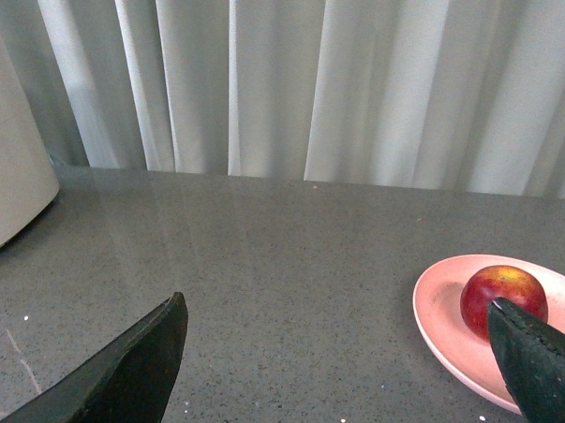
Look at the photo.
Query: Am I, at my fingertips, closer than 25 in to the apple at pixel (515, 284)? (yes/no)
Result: Yes
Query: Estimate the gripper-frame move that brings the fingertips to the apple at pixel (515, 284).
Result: Right 8.0 in / down 6.2 in / forward 8.2 in
